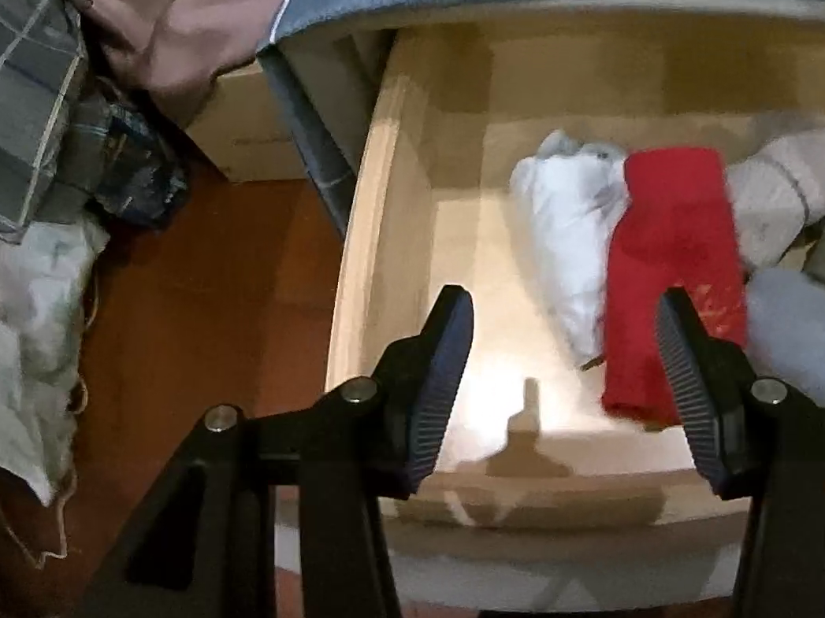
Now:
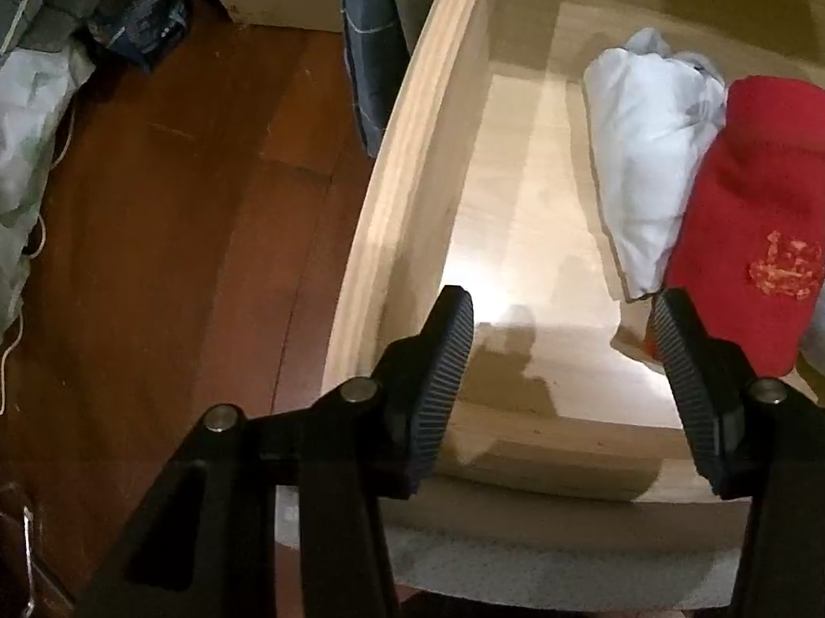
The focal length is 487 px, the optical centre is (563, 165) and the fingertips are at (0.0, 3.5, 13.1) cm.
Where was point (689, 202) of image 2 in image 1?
[608, 273]
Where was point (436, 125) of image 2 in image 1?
[377, 258]
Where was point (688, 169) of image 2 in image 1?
[601, 245]
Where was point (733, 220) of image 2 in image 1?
[642, 282]
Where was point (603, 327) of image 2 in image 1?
[564, 393]
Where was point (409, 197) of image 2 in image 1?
[364, 316]
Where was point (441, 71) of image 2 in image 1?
[374, 215]
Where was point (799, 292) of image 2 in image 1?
[717, 328]
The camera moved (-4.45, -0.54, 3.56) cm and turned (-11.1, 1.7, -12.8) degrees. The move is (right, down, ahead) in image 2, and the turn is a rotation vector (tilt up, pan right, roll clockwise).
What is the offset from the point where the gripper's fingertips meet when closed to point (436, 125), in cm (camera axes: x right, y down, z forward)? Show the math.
Same point in image 1: (377, 258)
Lens distortion: too large to triangulate
Depth by eye ≈ 15.8 cm
Right of the camera = (x − centre x) × depth ÷ focal length = (436 − 563) × 15.8 ÷ 487 = -4.1 cm
Down from the camera = (y − centre y) × depth ÷ focal length = (125 − 165) × 15.8 ÷ 487 = -1.3 cm
From the fingertips = (right, down, depth) − fingertips = (-4.1, -1.3, 15.8) − (0.0, 3.5, 13.1) = (-4.1, -4.8, 2.7) cm
Between the fingers? no
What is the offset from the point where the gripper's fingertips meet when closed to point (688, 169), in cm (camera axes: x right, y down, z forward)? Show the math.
Same point in image 1: (601, 245)
Lens distortion: small
With the camera's turn undone = (601, 245) rotated by (11.1, -1.7, 12.8) degrees = (578, 155)
Parallax in x = 578 − 688 = -110 px
Pixels from centre = 578 − 563 = 15 px
Depth = (focal length × move right − pixels from centre × move ahead) ÷ parallax = (487 × (-4.45) − 15 × 3.56) ÷ (-110) = (-2167.15 − 53.4) ÷ (-110) = -2220.55 ÷ (-110) = 20.2 cm
Right of the camera = (x − centre x) × depth ÷ focal length = (688 − 563) × 20.2 ÷ 487 = 5.2 cm
Down from the camera = (y − centre y) × depth ÷ focal length = (169 − 165) × 20.2 ÷ 487 = 0.2 cm
From the fingertips = (right, down, depth) − fingertips = (5.2, 0.2, 20.2) − (0.0, 3.5, 13.1) = (5.2, -3.3, 7.1) cm
Between the fingers? no
